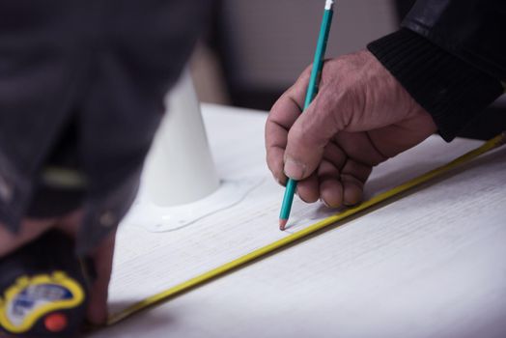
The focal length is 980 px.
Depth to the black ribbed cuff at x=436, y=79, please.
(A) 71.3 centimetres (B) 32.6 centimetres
(A)
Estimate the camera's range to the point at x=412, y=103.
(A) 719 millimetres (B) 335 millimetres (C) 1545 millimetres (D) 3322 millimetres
(A)
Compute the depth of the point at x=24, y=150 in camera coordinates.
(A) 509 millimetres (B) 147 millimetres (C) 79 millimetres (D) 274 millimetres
(A)
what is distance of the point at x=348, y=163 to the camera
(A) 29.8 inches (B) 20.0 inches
(A)
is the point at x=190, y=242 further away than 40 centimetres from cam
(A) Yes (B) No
(A)
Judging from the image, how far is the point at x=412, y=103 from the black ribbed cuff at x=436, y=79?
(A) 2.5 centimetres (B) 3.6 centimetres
(A)
